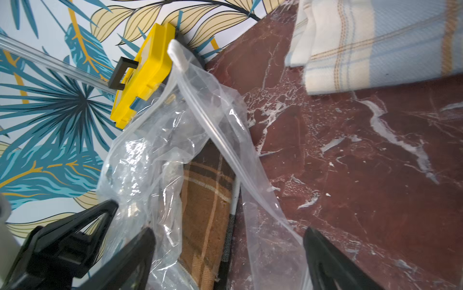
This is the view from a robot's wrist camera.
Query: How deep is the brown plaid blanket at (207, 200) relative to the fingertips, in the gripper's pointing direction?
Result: 16.8 centimetres
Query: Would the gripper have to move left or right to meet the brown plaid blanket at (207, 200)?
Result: left
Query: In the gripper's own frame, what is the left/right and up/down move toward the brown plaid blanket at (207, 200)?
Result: left: 4.0 centimetres, then down: 14.2 centimetres
